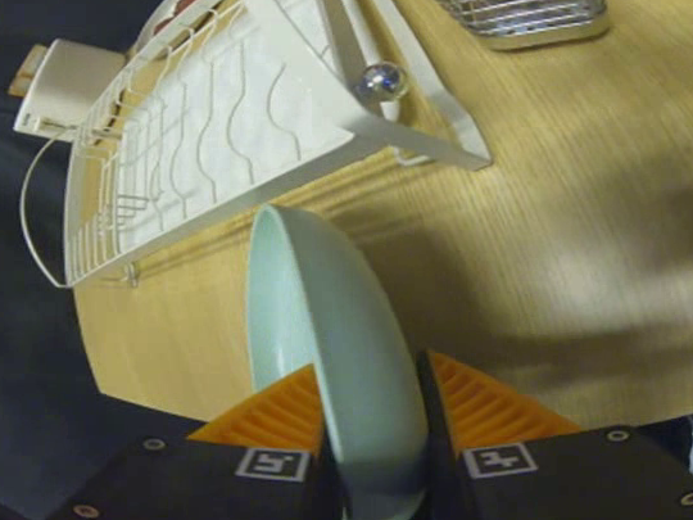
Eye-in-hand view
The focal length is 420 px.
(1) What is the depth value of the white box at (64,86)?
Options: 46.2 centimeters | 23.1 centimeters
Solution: 46.2 centimeters
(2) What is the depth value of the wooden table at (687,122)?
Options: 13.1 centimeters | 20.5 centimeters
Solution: 13.1 centimeters
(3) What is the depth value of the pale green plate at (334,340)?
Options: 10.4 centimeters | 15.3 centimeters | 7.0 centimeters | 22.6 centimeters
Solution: 10.4 centimeters
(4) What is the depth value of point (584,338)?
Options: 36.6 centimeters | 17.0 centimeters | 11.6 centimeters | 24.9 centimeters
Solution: 17.0 centimeters
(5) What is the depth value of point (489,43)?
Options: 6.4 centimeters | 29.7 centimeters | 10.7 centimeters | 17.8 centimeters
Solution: 17.8 centimeters
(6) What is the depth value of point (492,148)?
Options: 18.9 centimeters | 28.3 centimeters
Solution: 18.9 centimeters
